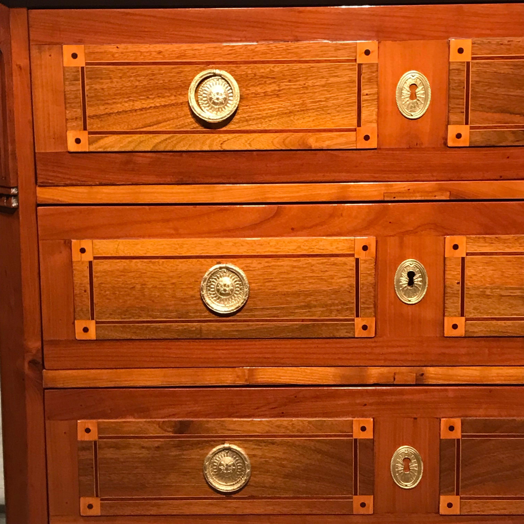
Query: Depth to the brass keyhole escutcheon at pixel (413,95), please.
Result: ~112.9 cm
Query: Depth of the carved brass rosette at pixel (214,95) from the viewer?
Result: ~112.0 cm
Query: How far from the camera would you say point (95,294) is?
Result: ~114.9 cm
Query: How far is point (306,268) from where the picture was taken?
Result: ~114.8 cm
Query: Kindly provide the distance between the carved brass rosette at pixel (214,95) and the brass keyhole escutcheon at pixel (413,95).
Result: ~23.4 cm
